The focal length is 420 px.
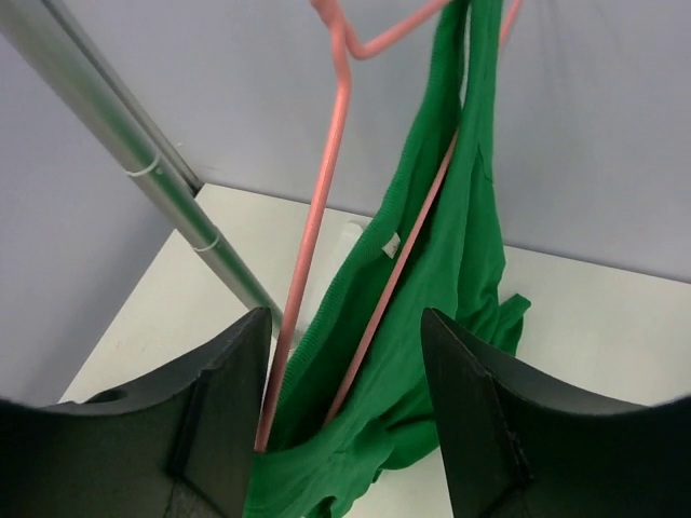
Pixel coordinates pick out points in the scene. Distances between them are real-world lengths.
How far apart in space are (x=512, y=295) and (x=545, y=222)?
3.65 inches

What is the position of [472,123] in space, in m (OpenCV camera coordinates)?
(0.063, -0.073, 0.218)

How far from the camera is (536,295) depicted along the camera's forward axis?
1.632 feet

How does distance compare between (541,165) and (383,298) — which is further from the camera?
(541,165)

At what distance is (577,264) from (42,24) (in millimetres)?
530

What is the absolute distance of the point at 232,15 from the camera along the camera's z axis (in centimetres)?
39.1

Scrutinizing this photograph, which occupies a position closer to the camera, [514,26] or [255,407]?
[255,407]

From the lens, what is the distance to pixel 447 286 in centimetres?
28.9

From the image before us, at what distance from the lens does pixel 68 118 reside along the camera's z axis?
0.526m

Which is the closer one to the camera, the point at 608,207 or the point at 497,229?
the point at 497,229

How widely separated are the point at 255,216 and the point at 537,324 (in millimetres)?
423

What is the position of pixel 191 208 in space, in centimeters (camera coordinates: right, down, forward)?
(-10.2, -3.5, 27.1)

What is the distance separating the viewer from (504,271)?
20.48 inches

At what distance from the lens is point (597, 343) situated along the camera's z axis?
1.493 ft

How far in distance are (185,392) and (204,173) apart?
67.4 cm

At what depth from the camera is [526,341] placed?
472mm

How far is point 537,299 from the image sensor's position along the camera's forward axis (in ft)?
1.621
